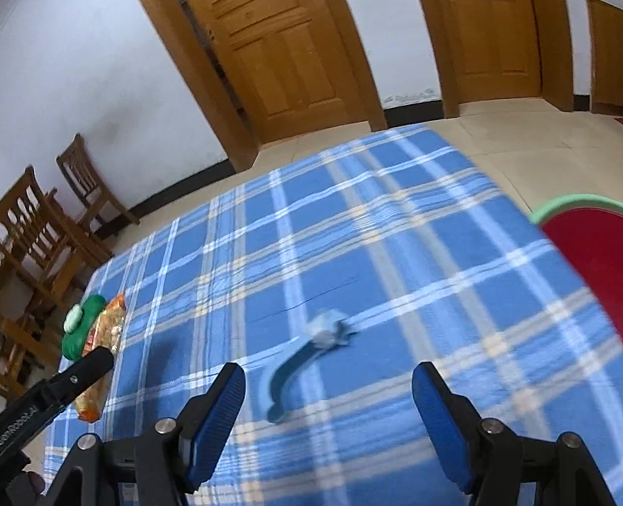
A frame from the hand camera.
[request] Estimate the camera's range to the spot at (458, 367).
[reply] The camera is separated from the spot at (458, 367) by 13.3 centimetres.
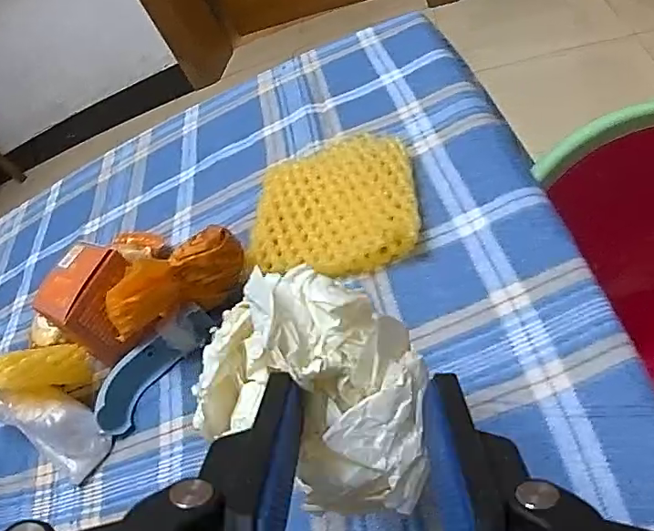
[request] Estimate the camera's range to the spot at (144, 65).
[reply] The camera is separated from the spot at (144, 65) by 190.8 centimetres.
